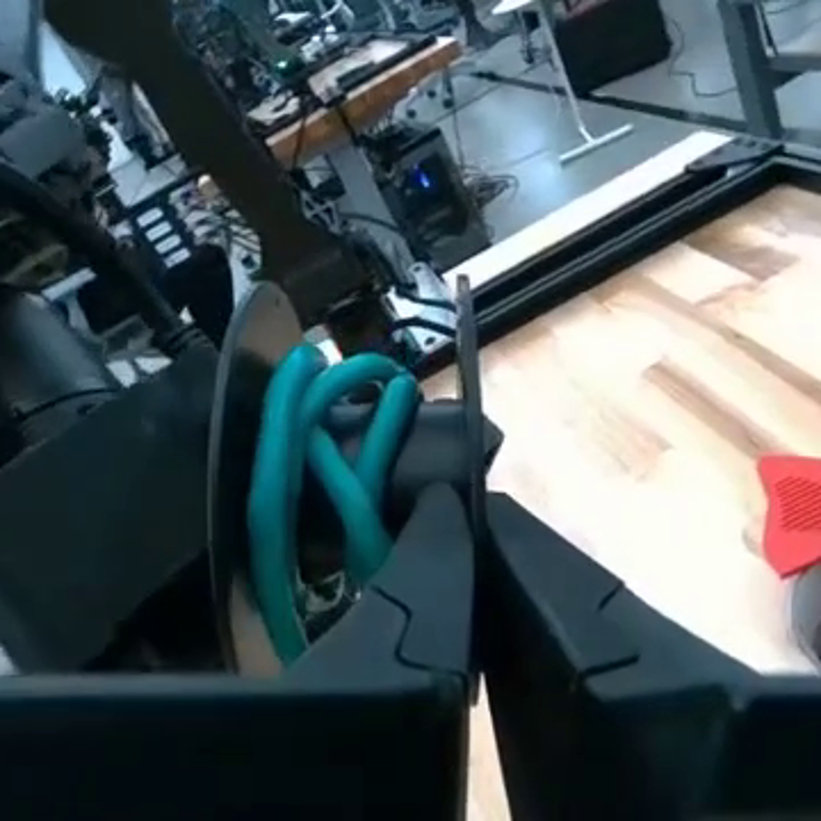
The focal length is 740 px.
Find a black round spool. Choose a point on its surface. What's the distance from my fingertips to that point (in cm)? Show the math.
Where the fingertips would meet: at (465, 531), depth ≈ 10.9 cm
Black round spool: at (231, 429), depth ≈ 10.8 cm
Ahead = object depth − fingertip depth = 10.8 − 10.9 = -0.1 cm
Right of the fingertips ≈ -3.4 cm
Down from the fingertips ≈ -1.5 cm
Distance = √(ahead² + right² + down²) = √((-0.1)² + (-3.4)² + (-1.5)²) = 3.7 cm
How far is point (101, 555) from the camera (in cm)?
12.0
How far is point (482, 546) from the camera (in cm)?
8.7
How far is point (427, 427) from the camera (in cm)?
11.7
